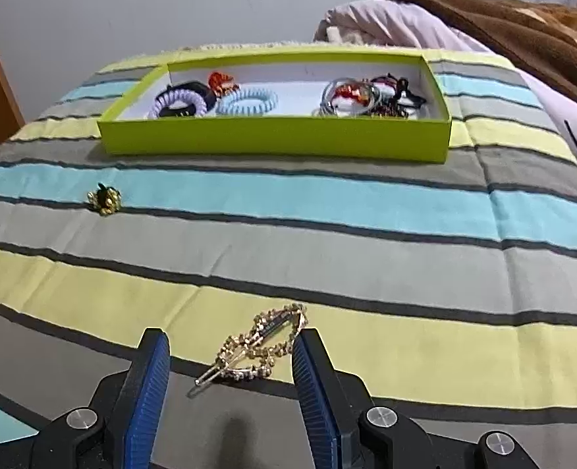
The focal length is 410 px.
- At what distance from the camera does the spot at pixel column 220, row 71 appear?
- approximately 40.9 centimeters
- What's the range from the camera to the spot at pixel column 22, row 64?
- approximately 110.3 centimeters
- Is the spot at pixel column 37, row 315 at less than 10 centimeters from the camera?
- no
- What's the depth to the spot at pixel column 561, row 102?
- approximately 42.3 centimeters
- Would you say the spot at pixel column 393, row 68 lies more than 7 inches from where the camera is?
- yes
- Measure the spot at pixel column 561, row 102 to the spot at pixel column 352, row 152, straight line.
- approximately 36.4 centimeters
